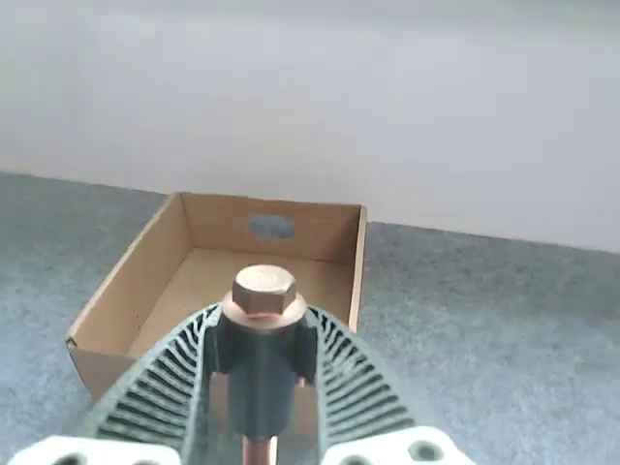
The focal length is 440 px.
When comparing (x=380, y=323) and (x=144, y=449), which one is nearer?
(x=144, y=449)

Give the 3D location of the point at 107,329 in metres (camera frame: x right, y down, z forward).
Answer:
(-0.145, 0.077, 0.327)

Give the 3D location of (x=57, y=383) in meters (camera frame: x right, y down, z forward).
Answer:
(-0.192, 0.123, 0.345)

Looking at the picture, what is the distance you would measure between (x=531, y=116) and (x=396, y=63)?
126 mm

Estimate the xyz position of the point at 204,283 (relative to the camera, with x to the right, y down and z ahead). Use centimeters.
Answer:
(-9.4, 5.5, 41.7)

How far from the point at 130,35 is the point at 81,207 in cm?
22.5

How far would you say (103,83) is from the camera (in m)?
0.465

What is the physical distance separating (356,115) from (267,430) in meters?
0.348

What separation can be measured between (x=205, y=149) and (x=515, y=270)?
34.1 cm

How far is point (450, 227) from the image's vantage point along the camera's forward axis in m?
0.472

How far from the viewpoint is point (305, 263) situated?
436 mm

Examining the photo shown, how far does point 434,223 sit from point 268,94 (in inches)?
8.62

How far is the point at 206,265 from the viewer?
0.438 metres

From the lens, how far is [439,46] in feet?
1.213

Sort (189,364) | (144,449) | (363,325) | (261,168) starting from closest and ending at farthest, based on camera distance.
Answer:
(144,449), (189,364), (363,325), (261,168)

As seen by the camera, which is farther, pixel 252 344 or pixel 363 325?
pixel 363 325

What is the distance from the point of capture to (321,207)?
1.336 ft

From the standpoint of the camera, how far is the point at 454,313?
1.252 ft

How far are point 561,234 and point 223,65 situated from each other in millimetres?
373

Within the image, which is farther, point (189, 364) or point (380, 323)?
point (380, 323)

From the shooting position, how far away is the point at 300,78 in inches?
16.25

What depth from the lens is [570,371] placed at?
329mm

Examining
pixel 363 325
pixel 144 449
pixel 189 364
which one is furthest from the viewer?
pixel 363 325
